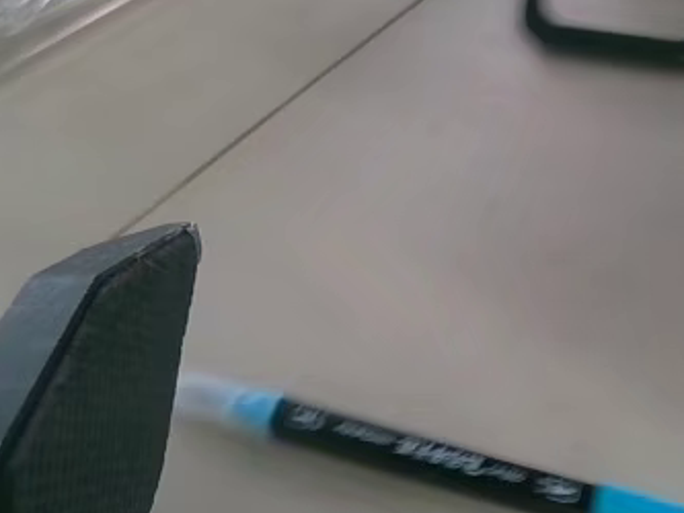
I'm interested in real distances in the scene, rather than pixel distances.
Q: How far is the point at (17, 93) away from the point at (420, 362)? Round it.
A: 20 centimeters
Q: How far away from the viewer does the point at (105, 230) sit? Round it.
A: 26 centimeters
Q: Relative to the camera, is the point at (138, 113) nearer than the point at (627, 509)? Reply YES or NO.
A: NO
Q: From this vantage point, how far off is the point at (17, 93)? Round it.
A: 32 centimeters
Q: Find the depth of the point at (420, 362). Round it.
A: 22 centimeters
